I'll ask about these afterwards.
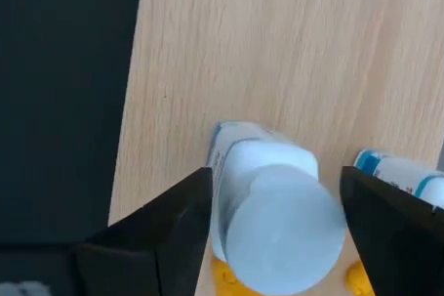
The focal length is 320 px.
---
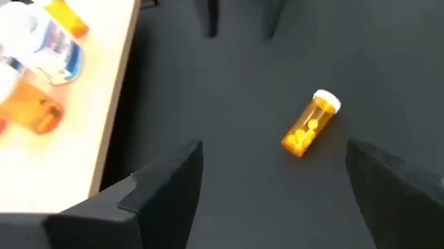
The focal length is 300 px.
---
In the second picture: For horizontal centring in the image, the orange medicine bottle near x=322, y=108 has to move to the left.
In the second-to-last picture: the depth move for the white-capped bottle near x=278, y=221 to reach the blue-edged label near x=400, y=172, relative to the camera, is farther
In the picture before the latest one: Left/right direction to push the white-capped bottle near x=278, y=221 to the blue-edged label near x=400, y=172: right.
